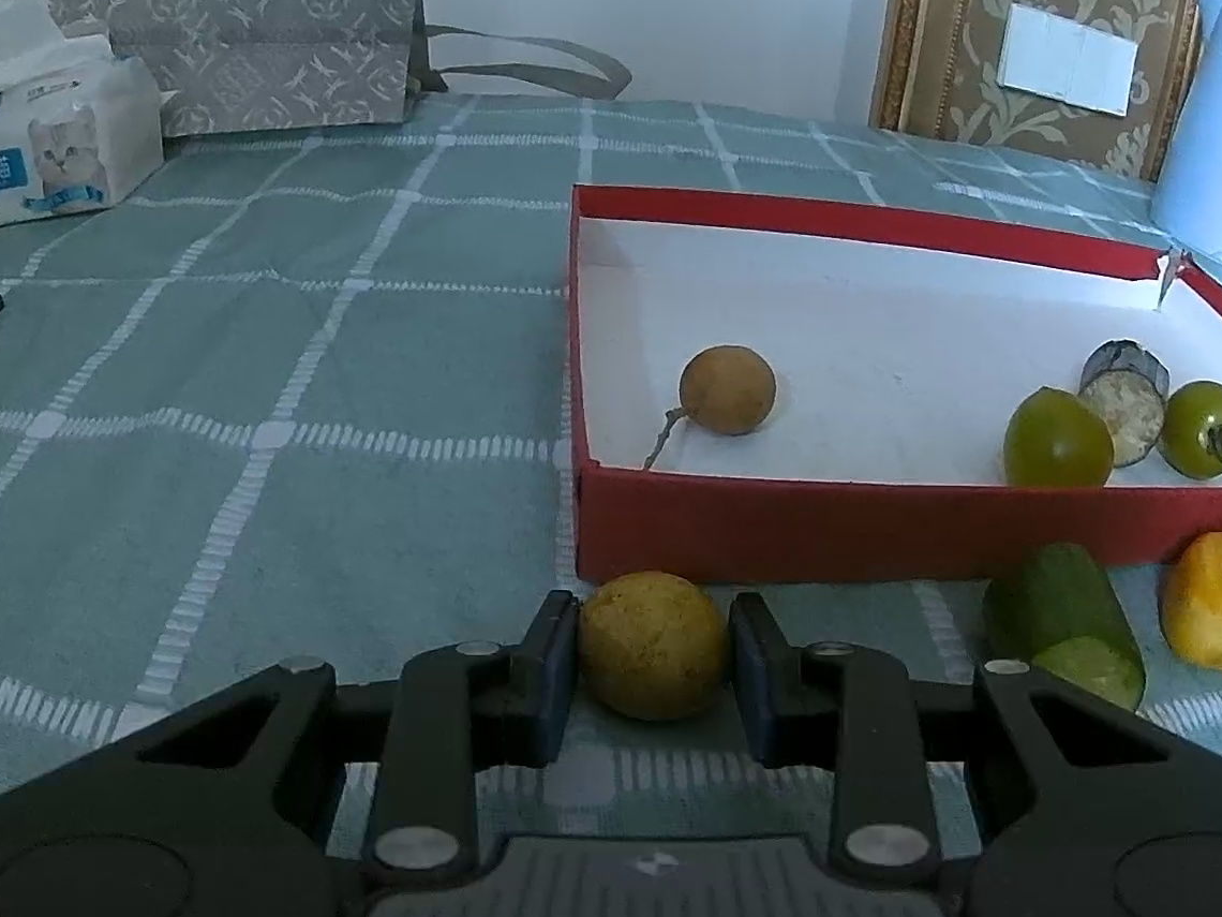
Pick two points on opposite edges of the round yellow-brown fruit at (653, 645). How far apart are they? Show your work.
Real span: about 2.8 cm
Opposite edges: (650, 721), (657, 570)
Apparent span = sqrt((657 - 650)^2 + (721 - 570)^2) = 151 px
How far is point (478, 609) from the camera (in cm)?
17.4
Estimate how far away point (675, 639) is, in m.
0.137
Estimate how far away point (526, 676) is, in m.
0.106
